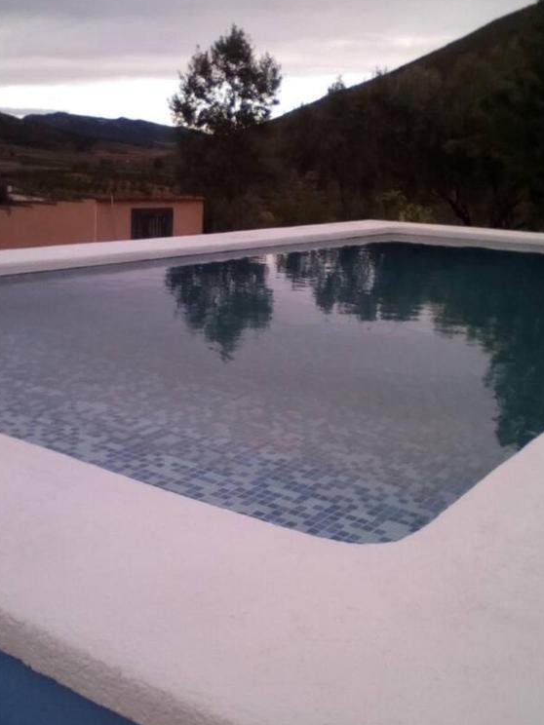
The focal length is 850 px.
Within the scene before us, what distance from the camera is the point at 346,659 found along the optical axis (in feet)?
5.31

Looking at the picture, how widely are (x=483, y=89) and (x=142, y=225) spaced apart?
6.25m

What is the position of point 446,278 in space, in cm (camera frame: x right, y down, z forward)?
(180, -87, 882)

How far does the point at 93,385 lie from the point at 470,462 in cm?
210

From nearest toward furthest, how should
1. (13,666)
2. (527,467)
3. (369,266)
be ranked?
1. (13,666)
2. (527,467)
3. (369,266)

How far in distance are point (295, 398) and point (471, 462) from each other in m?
1.17

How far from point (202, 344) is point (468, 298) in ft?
10.0

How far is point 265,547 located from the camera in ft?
6.72

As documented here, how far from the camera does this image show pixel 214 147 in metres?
15.9

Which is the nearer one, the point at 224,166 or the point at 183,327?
the point at 183,327

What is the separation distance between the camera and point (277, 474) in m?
3.49

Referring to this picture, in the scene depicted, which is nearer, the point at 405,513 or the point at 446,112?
the point at 405,513

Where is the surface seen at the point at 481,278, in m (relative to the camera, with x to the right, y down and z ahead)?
(2.15, -0.87, 8.81)

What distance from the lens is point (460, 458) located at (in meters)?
3.76

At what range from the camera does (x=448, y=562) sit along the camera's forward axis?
79.2 inches

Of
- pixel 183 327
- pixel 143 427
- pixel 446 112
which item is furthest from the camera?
pixel 446 112

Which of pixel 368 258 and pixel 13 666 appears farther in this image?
pixel 368 258

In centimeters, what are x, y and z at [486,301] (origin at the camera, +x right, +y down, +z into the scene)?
(192, -55, 766)

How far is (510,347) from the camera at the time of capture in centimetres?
598

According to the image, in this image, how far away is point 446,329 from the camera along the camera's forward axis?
21.5 ft

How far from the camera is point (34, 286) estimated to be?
7234 millimetres

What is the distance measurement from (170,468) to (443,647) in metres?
2.01

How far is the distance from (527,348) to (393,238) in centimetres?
555
